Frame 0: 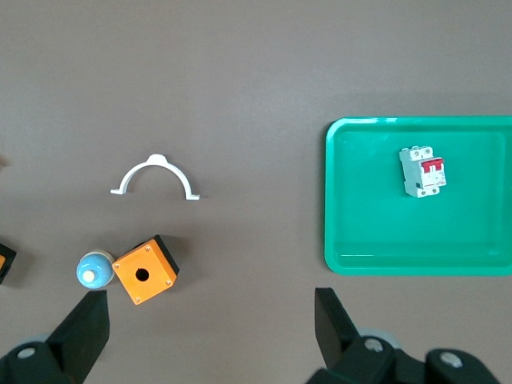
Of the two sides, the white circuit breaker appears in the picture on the right.
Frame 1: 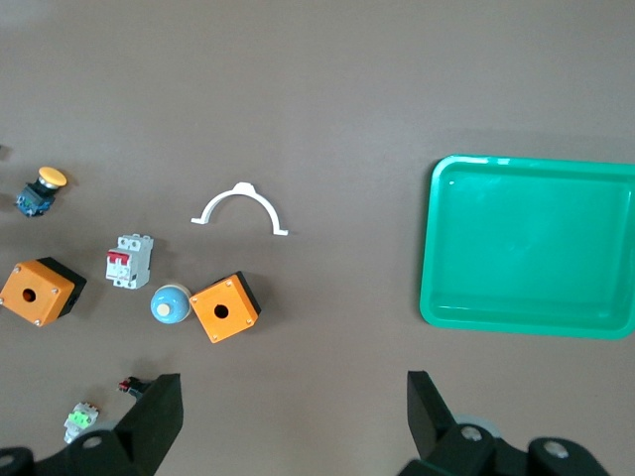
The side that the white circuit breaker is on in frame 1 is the left.
